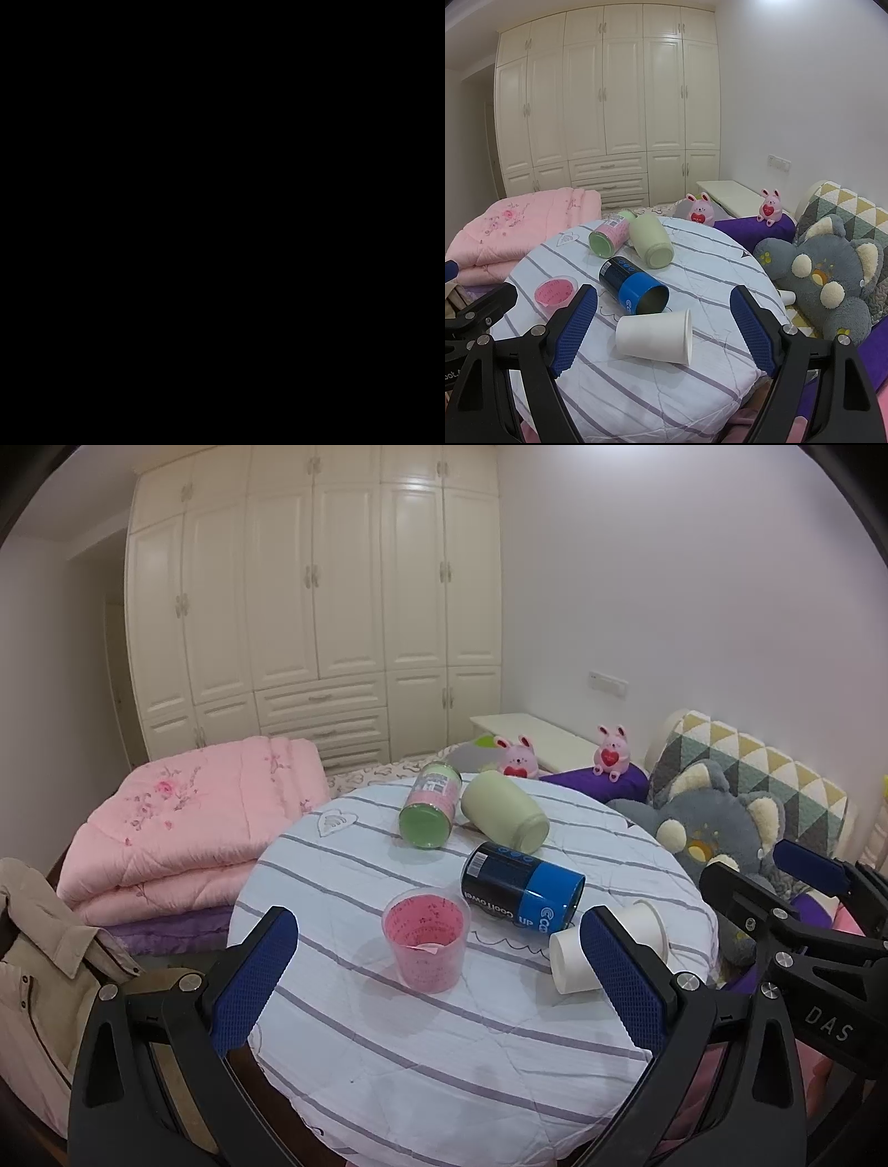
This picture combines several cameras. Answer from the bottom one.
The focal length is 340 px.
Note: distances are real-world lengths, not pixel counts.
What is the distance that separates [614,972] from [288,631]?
6.679 ft

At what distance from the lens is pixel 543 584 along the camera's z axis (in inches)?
59.42

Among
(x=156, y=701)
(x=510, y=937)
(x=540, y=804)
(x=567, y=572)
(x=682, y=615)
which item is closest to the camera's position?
(x=510, y=937)

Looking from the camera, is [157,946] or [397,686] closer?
[157,946]

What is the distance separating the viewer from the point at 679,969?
0.239 meters

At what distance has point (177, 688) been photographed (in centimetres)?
146.7

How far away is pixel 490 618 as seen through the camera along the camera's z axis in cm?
195.8

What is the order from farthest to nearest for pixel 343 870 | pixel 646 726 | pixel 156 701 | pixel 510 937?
pixel 156 701 > pixel 646 726 > pixel 343 870 > pixel 510 937

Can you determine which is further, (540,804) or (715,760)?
(715,760)

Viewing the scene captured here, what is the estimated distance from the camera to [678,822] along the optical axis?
0.728 meters

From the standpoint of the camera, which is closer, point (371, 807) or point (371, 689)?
point (371, 807)

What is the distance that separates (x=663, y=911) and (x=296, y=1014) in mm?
376

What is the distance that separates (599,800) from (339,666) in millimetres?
1587

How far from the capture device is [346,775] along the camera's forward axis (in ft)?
5.425

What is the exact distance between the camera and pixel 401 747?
2.179 m

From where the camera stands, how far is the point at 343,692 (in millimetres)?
1881

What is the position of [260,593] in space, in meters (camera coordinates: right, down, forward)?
(-0.970, -1.195, 1.413)

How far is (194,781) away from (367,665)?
48.69 inches

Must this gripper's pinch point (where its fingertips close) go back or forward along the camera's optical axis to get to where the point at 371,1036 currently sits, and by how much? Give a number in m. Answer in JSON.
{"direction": "forward", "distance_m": 0.083}

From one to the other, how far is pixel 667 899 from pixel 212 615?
2.180 meters

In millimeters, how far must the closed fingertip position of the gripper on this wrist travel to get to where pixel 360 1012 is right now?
172

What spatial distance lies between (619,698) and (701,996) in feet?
4.995

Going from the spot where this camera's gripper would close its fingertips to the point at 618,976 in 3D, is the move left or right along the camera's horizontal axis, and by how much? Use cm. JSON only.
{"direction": "right", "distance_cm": 5.1}

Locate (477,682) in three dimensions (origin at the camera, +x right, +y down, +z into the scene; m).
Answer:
(0.275, -0.845, 2.156)

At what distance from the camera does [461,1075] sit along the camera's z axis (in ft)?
0.608

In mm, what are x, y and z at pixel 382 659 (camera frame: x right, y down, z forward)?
(-320, -891, 1873)

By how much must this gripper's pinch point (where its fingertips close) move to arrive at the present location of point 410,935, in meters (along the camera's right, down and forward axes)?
(-0.022, 0.075, 0.153)
